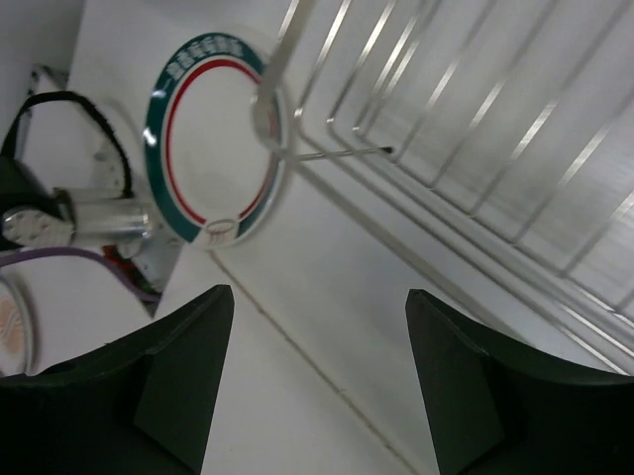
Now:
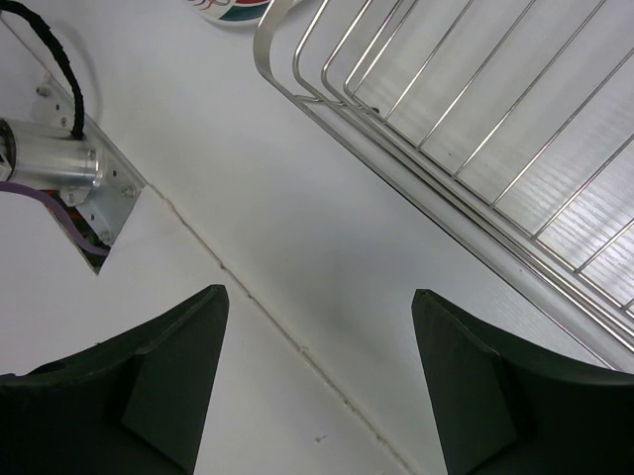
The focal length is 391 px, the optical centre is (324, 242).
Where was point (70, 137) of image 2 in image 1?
[122, 196]
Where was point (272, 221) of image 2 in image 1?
[301, 264]
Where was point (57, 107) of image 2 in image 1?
[112, 169]
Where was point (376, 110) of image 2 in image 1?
[389, 149]
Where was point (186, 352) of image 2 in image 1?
on the gripper
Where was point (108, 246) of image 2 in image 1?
[160, 293]
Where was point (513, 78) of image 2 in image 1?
[527, 105]
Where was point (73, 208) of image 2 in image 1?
[129, 260]
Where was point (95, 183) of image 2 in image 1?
[145, 235]
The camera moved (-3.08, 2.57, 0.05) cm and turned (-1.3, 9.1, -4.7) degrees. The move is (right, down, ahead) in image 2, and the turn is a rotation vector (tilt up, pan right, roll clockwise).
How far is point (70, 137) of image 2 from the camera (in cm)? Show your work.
Same point in image 1: (122, 196)
Lens distortion: small
Corrected for the turn = (122, 196) rotated by (1.3, -9.1, 4.7) degrees = (40, 161)
Parallax in x = 40 - 70 = -30 px
Pixels from centre = 40 - 324 = -284 px
Depth = (focal length * move right - pixels from centre * move ahead) / parallax = (391 * (-3.08) - (-284) * 0.05) / (-30) = (-1204.28 - (-14.2)) / (-30) = -1190.08 / (-30) = 39.7 cm
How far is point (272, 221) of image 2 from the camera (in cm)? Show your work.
Same point in image 1: (301, 264)
Lens distortion: small
Corrected for the turn = (301, 264) rotated by (1.3, -9.1, 4.7) degrees = (236, 251)
Parallax in x = 236 - 272 = -36 px
Pixels from centre = 236 - 324 = -88 px
Depth = (focal length * move right - pixels from centre * move ahead) / parallax = (391 * (-3.08) - (-88) * 0.05) / (-36) = (-1204.28 - (-4.4)) / (-36) = -1199.88 / (-36) = 33.3 cm
